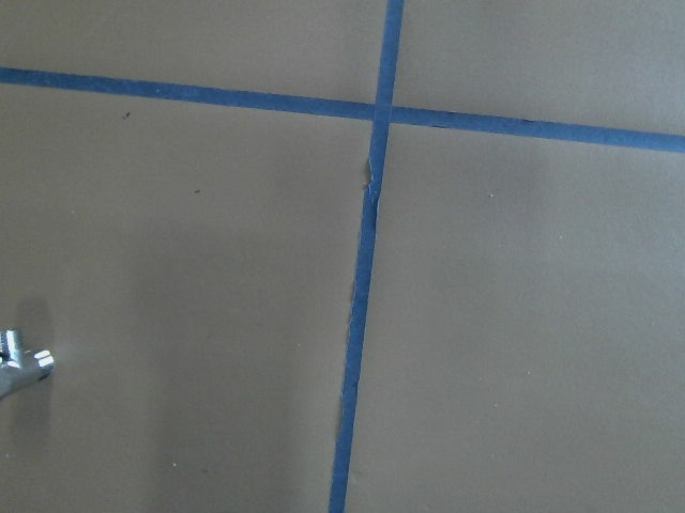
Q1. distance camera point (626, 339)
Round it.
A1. Along the camera's viewing axis, point (626, 339) is 12 inches out.

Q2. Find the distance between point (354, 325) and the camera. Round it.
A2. In camera coordinates, point (354, 325) has a depth of 12 inches.

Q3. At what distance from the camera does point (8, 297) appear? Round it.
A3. The camera sees point (8, 297) at a depth of 12 inches.

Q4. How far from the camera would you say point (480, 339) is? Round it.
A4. Relative to the camera, point (480, 339) sits at a depth of 12 inches.

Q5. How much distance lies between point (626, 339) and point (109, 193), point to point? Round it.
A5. The distance separating point (626, 339) and point (109, 193) is roughly 13 inches.

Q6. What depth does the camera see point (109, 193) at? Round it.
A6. From the viewpoint of this photo, point (109, 193) is 12 inches away.

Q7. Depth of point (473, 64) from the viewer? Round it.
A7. Point (473, 64) lies at roughly 12 inches from the camera.

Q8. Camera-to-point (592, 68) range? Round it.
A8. Relative to the camera, point (592, 68) sits at a depth of 12 inches.

